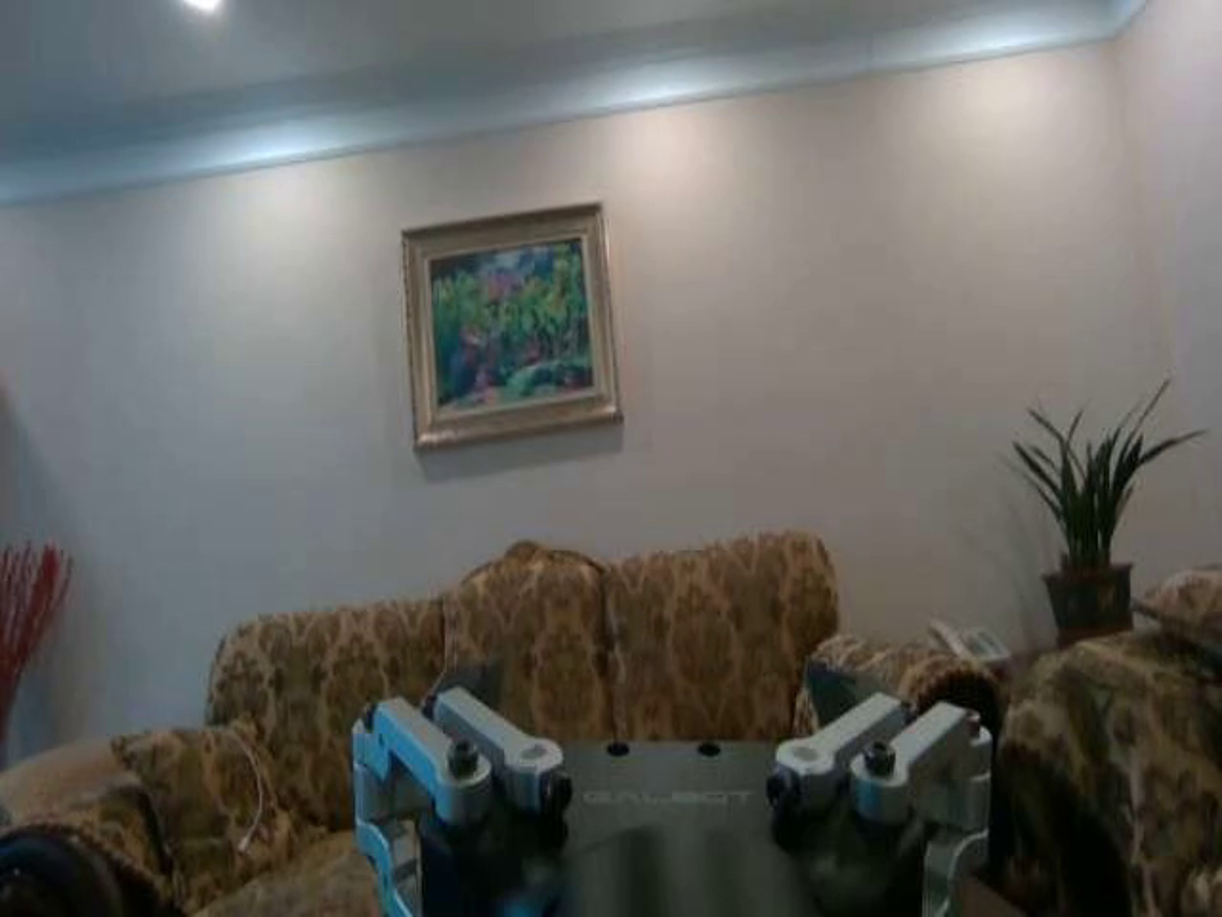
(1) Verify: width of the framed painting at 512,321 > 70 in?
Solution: No.
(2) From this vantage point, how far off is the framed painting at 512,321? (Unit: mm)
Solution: About 2375 mm.
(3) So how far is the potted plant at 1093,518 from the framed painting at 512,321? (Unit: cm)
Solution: About 209.4 cm.
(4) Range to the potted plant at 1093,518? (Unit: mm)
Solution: About 2076 mm.
